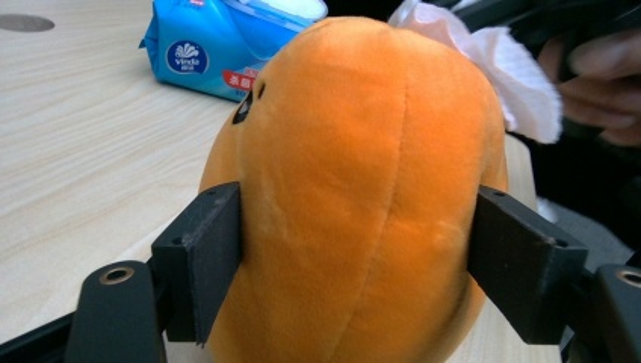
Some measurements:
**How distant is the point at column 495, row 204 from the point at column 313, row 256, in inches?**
1.8 inches.

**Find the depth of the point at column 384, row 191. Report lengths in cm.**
7.1 centimetres.

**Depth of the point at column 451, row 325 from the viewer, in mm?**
84 millimetres.

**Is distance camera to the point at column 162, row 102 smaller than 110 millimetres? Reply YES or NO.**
NO.

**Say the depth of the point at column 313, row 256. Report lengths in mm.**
74 millimetres.

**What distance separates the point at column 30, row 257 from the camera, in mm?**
152 millimetres.

